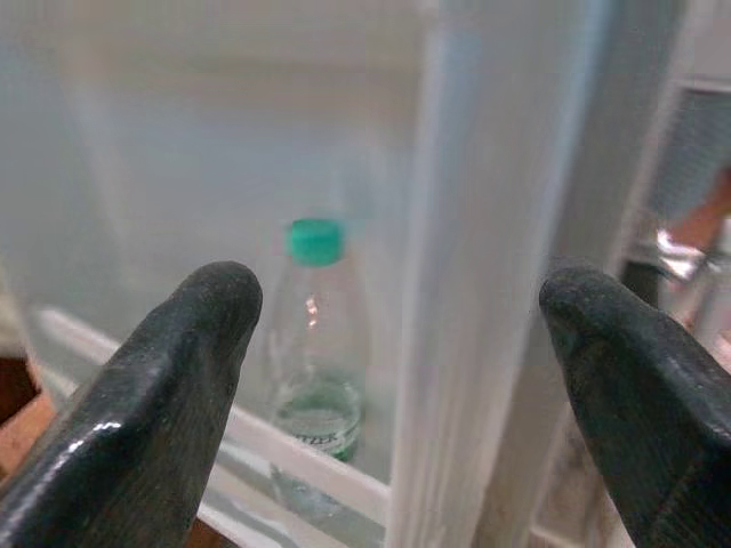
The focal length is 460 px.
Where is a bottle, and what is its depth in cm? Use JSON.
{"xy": [318, 336], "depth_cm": 26.4}
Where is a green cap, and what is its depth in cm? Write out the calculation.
Location: (315, 239)
Edges: (288, 242), (342, 242)
Span in the image = 342 - 288 = 54 px
Real span: about 2.7 cm
Distance from the camera = focal length * real span / span in the image = 460 * 2.7 / 54 = 23.0 cm
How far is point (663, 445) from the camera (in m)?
0.064
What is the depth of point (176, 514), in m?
0.066
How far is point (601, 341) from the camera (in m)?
0.077
